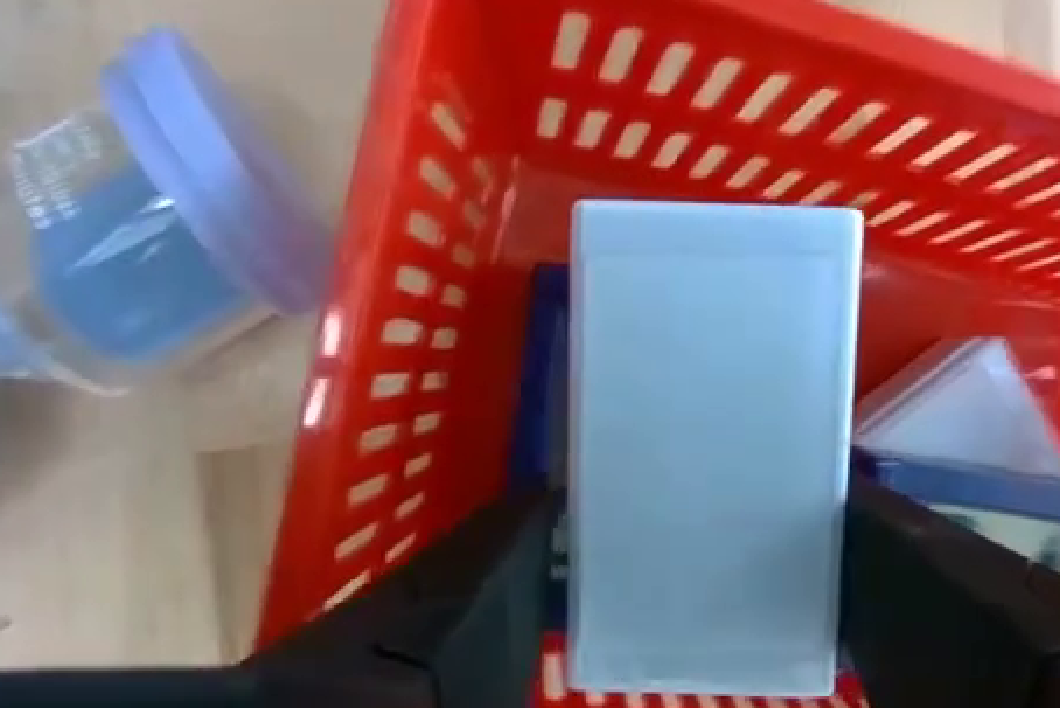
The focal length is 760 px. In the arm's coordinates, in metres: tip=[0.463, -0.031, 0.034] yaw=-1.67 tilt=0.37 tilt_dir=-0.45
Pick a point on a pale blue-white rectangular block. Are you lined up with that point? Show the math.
Pale blue-white rectangular block: at (713, 435)
Going straight down, the gripper lands at: (701, 511)
Error right in the image ~ -0.002 m
Error up in the image ~ 0.012 m
Image right, in the arm's axes = (cos(yaw), sin(yaw)) = (cos(-1.67), sin(-1.67)) = (-0.099, -0.995)
Image up, in the arm's axes = (-sin(yaw), cos(yaw)) = (0.995, -0.099)
Move = error right * image right + error up * image up = -0.002 * (-0.099, -0.995) + 0.012 * (0.995, -0.099) = (0.012, 0.001) m
New position = tip + move = (0.463, -0.031) + (0.012, 0.001) = (0.475, -0.030) m
Distance to move = sqrt(0.012**2 + 0.001**2) = 0.012 m
Lined up (within 0.02 m)? 0.012 < 0.02, so yes
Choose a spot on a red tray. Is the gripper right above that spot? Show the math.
Red tray: at (984, 178)
Going straight down, the gripper lands at: (701, 511)
Error right in the image ~ 0.045 m
Error up in the image ~ 0.051 m
Image right, in the arm's axes = (cos(yaw), sin(yaw)) = (cos(-1.67), sin(-1.67)) = (-0.099, -0.995)
Image up, in the arm's axes = (-sin(yaw), cos(yaw)) = (0.995, -0.099)
Move = error right * image right + error up * image up = 0.045 * (-0.099, -0.995) + 0.051 * (0.995, -0.099) = (0.046, -0.050) m
New position = tip + move = (0.463, -0.031) + (0.046, -0.050) = (0.509, -0.081) m
Distance to move = sqrt(0.046**2 + (-0.050)**2) = 0.068 m
Lined up (within 0.02 m)? 0.068 >= 0.02, so no
